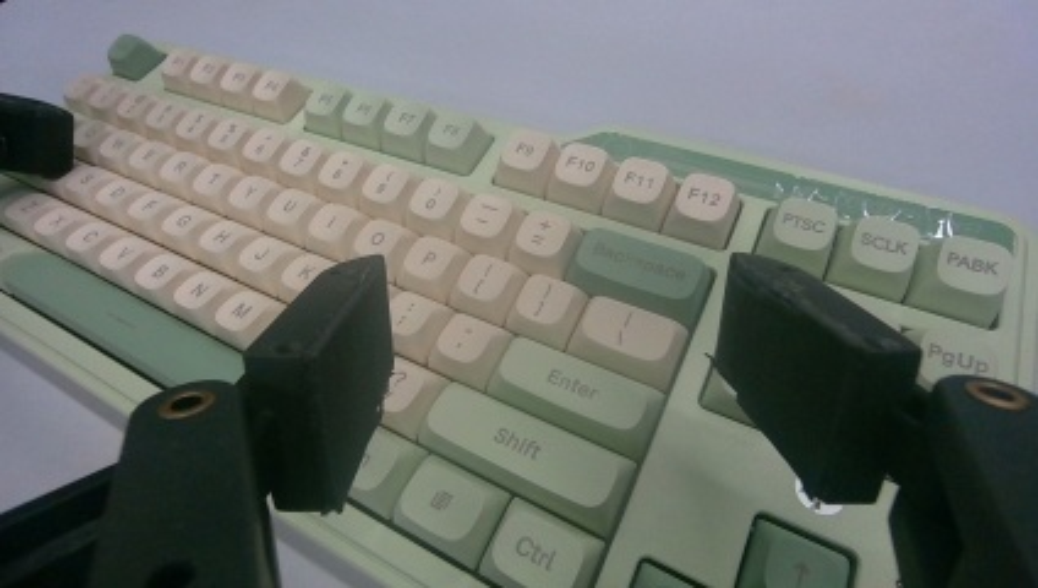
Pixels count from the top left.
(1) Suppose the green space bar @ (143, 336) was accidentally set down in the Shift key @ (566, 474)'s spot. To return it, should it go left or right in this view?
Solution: left
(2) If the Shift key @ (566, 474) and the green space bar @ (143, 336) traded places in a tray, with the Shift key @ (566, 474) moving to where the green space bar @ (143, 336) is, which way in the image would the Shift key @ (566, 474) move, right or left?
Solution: left
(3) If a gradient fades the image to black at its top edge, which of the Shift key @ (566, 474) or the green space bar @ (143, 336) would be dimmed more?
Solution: the green space bar
